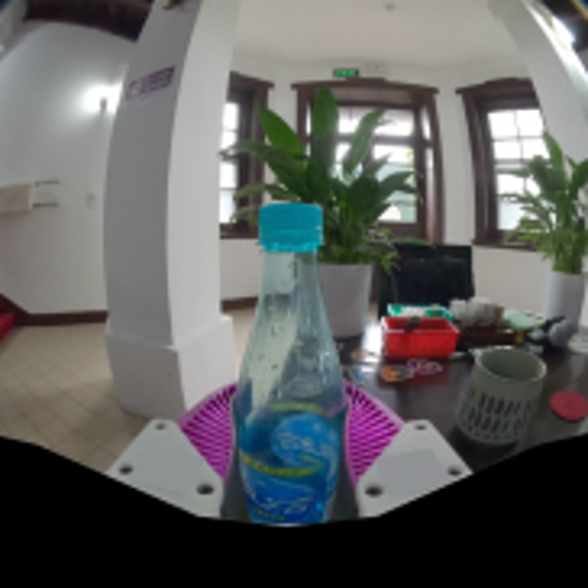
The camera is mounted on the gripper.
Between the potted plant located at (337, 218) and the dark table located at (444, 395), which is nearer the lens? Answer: the dark table
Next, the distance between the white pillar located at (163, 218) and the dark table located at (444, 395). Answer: 1.08 m
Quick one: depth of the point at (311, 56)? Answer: 2.56 m
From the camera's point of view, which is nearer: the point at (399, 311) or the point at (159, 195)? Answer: the point at (399, 311)
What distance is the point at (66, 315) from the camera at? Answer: 2.28 m
